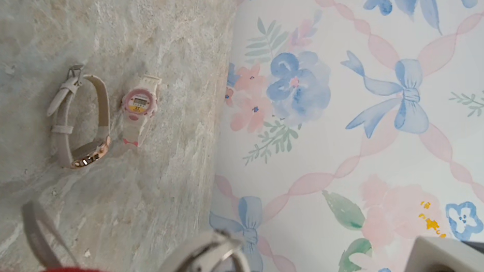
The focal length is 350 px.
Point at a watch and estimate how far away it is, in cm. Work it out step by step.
Pixel: (142, 98)
Edge pixels: (131, 144), (145, 74)
Span in the image = sqrt((145 - 131)^2 + (144 - 74)^2) = 71 px
Real span ≈ 6.8 cm
Depth = focal length * real span / span in the image = 350 * 6.8 / 71 = 33.5 cm
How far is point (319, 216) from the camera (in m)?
0.666
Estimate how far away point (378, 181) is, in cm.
65.5
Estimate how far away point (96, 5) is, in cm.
28.6
